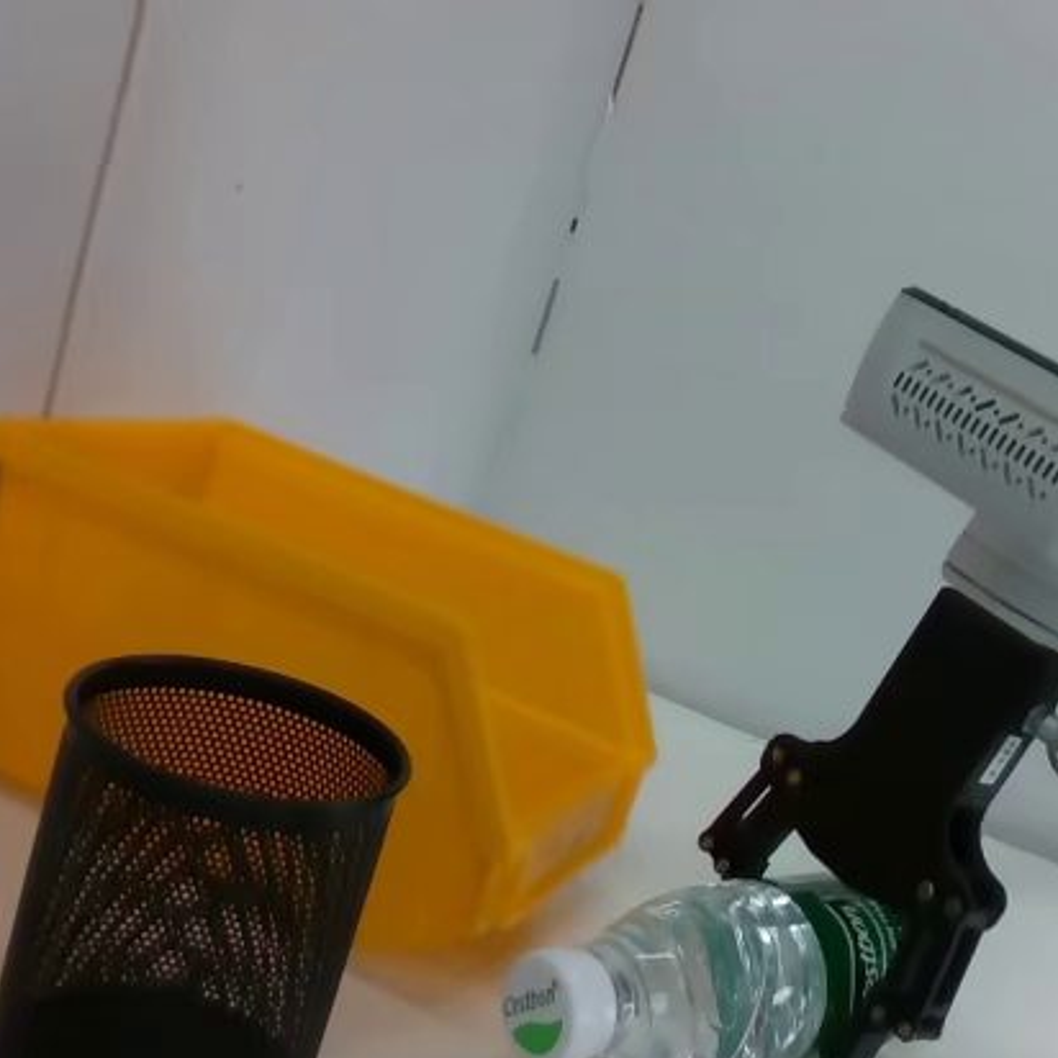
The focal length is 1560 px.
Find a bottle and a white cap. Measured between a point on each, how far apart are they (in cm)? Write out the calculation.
Bottle: pixel (720, 982), depth ≈ 46.8 cm
White cap: pixel (558, 1007), depth ≈ 43.5 cm
Offset in the image plane ≈ 4.7 cm
Depth offset = 46.8 - 43.5 = 3.3 cm
Distance = √(offset in the image plane² + depth offset²) = √(4.7² + 3.3²) = 5.7 cm
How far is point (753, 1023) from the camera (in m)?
0.472
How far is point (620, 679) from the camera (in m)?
0.582
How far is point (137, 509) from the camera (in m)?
0.491
